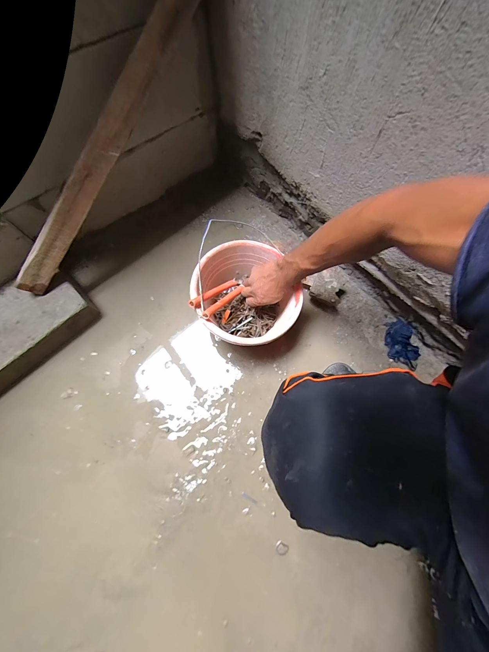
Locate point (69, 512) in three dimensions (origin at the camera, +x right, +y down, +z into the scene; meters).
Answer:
(-0.359, 0.372, 0.582)

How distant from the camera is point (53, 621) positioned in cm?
53.4

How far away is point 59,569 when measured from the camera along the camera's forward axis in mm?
555

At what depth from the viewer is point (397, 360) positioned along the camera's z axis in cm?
65.4

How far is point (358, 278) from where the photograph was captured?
704 millimetres

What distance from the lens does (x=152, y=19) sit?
401 mm

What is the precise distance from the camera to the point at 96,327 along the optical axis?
70.3 centimetres

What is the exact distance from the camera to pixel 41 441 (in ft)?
2.05

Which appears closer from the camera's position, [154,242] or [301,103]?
[301,103]

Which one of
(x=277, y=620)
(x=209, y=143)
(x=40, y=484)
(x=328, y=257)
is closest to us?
(x=328, y=257)

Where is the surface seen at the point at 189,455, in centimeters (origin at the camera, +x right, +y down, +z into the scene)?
(-12.1, 27.6, 61.0)

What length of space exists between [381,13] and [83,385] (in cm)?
86.4

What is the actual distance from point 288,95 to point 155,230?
503 millimetres

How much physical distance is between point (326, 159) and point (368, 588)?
0.83 metres

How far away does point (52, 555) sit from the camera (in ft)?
1.84

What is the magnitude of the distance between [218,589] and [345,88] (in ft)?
2.99

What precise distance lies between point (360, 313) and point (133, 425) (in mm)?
630

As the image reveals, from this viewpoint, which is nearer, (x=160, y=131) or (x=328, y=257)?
(x=328, y=257)

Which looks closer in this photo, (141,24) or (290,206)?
(141,24)

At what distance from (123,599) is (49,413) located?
1.288 ft

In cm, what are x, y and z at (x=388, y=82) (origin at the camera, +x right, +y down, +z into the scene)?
(20.0, -34.2, 32.2)

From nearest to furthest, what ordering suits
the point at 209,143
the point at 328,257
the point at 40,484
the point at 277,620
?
the point at 328,257 < the point at 277,620 < the point at 40,484 < the point at 209,143

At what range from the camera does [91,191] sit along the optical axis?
537 mm
